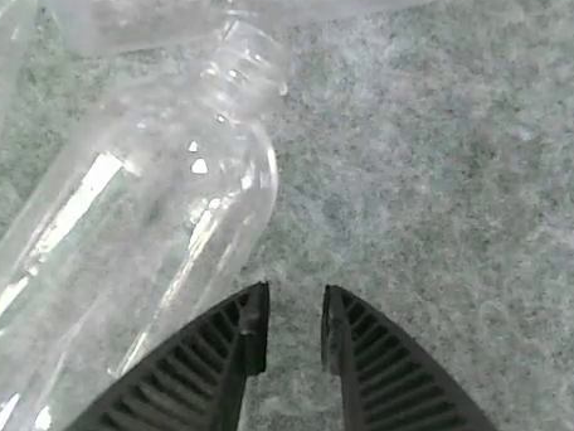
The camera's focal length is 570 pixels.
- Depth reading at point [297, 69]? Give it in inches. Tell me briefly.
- Estimated at 5.6 inches.
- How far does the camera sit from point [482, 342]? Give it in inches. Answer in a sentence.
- That's 5.4 inches.
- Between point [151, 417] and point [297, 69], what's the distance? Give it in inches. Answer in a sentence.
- They're about 3.5 inches apart.
